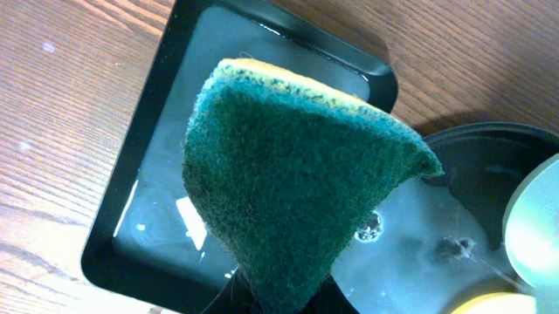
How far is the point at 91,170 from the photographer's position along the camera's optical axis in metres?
0.261

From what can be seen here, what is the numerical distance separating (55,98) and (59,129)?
2.7 centimetres

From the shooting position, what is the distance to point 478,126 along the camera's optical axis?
0.912ft

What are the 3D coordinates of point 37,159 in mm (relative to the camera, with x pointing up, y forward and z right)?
(-1, 254, -222)

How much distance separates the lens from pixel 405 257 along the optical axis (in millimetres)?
303

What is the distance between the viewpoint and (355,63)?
252 millimetres

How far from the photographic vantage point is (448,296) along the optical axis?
1.050 ft

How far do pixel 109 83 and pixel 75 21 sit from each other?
5.6cm

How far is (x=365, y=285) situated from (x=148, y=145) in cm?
26.3

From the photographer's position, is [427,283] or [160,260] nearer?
[160,260]

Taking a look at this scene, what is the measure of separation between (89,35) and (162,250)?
0.676 ft

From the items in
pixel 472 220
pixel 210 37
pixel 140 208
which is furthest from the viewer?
pixel 472 220

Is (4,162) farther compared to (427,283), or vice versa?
(427,283)

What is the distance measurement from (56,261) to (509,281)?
0.486 meters

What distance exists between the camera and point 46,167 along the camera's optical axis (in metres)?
0.256

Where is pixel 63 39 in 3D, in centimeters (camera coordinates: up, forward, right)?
(10.1, 23.9, -18.6)

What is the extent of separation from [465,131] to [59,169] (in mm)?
388

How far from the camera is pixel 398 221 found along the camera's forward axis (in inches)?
11.54

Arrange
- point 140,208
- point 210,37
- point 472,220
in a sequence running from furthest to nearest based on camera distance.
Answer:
1. point 472,220
2. point 140,208
3. point 210,37

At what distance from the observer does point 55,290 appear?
0.915 ft

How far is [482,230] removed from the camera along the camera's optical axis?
306 millimetres

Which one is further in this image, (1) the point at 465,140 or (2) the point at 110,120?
(1) the point at 465,140

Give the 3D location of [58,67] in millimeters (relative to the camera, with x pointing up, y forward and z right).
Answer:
(78, 242, -193)
